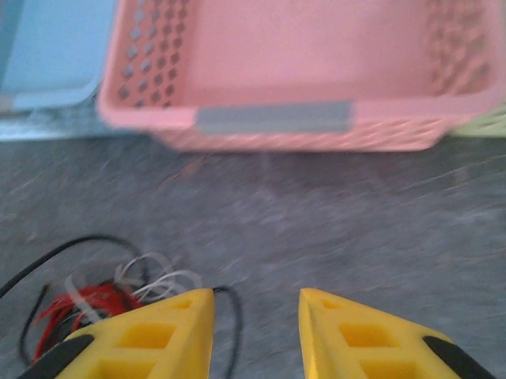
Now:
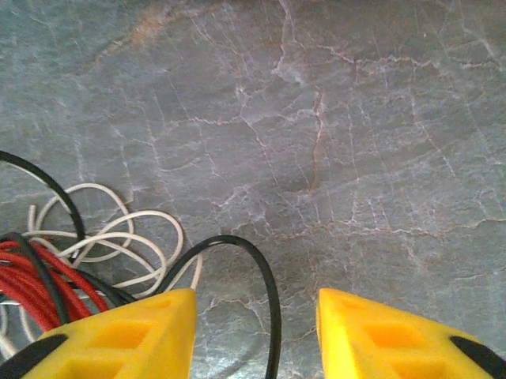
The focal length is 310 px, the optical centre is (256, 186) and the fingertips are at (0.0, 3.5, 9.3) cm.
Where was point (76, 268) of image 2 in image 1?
[139, 303]
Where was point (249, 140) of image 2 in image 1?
[241, 232]
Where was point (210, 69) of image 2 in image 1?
[222, 192]
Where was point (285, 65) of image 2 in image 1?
[263, 190]
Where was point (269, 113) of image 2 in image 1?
[253, 217]
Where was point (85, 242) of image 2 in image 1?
[147, 287]
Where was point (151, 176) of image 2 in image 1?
[186, 250]
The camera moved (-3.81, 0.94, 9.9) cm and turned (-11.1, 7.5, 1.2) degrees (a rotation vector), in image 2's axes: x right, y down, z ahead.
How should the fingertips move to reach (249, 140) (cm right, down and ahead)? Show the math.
Match in image 1: (241, 232)
Lens distortion: small
Without the rotation = (241, 232) rotated by (11.1, -7.5, -1.2) degrees = (200, 172)
Parallax in x = 200 − 249 = -49 px
Pixels from centre = 200 − 256 = -56 px
Depth = (focal length × move right − pixels from centre × move ahead) / parallax = (310 × (-3.81) − (-56) × 9.9) / (-49) = (-1181.1 − (-554.4)) / (-49) = -626.7 / (-49) = 12.8 cm
Right of the camera = (x − centre x) × depth / focal length = (249 − 256) × 12.8 / 310 = -0.3 cm
Down from the camera = (y − centre y) × depth / focal length = (140 − 186) × 12.8 / 310 = -1.9 cm
From the fingertips = (right, down, depth) − fingertips = (-0.3, -1.9, 12.8) − (0.0, 3.5, 9.3) = (-0.3, -5.4, 3.5) cm
Between the fingers? no
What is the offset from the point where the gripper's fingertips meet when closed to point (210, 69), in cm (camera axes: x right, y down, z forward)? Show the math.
Match in image 1: (222, 192)
Lens distortion: small
Without the rotation = (222, 192) rotated by (11.1, -7.5, -1.2) degrees = (179, 132)
Parallax in y = 132 − 69 = 63 px
Pixels from centre = 132 − 186 = -54 px
Depth = (focal length × move down − pixels from centre × move ahead) / parallax = (310 × 0.94 − (-54) × 9.9) / 63 = (291.4 − (-534.6)) / 63 = 826 / 63 = 13.1 cm
Right of the camera = (x − centre x) × depth / focal length = (210 − 256) × 13.1 / 310 = -1.9 cm
Down from the camera = (y − centre y) × depth / focal length = (69 − 186) × 13.1 / 310 = -4.9 cm
From the fingertips = (right, down, depth) − fingertips = (-1.9, -4.9, 13.1) − (0.0, 3.5, 9.3) = (-1.9, -8.4, 3.8) cm
Between the fingers? no
